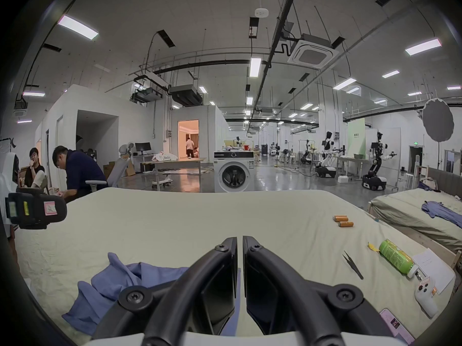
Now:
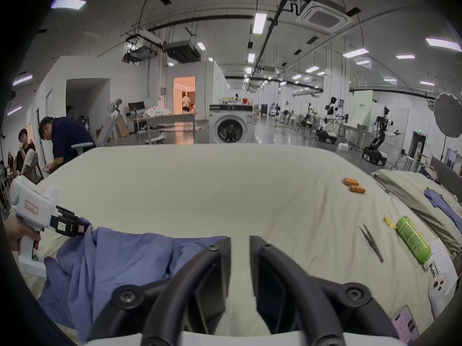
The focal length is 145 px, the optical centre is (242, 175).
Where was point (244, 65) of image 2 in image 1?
[243, 107]
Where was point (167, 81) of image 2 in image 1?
[172, 124]
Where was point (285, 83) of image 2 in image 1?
[282, 122]
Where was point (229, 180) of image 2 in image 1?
[237, 227]
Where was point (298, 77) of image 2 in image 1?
[294, 115]
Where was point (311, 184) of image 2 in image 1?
[304, 225]
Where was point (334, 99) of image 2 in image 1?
[329, 133]
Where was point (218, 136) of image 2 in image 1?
[223, 182]
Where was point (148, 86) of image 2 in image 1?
[154, 127]
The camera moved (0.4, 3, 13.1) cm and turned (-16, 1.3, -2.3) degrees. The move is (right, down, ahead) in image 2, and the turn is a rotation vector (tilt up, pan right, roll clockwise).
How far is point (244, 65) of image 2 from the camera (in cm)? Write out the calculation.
In image 1: (243, 107)
Lens distortion: too large to triangulate
Estimated depth: about 665.3 cm
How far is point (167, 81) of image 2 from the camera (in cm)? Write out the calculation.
In image 1: (172, 124)
Lens distortion: too large to triangulate
Estimated depth: about 538.6 cm
